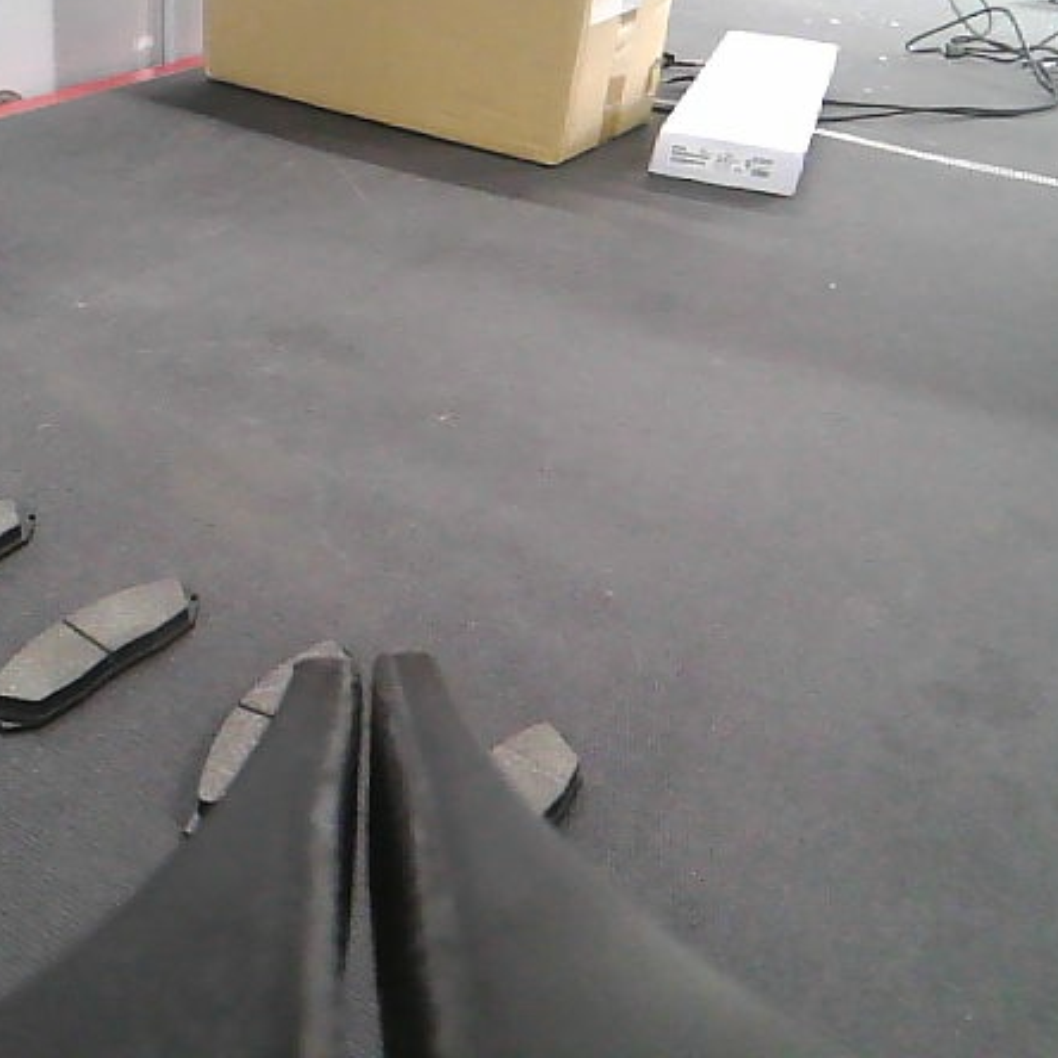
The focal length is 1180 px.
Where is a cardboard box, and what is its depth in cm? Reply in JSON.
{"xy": [489, 32], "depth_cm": 117.3}
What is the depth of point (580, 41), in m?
1.131
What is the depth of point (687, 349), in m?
0.840
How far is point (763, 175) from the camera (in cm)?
116.2
